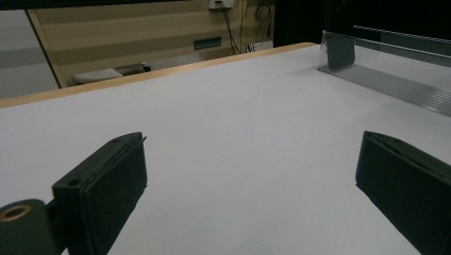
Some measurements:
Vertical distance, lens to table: 16cm
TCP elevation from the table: 9cm
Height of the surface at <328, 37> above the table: 7cm
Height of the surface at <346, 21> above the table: 9cm
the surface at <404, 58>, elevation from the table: 6cm
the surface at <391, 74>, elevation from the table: 3cm
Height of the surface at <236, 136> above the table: 0cm
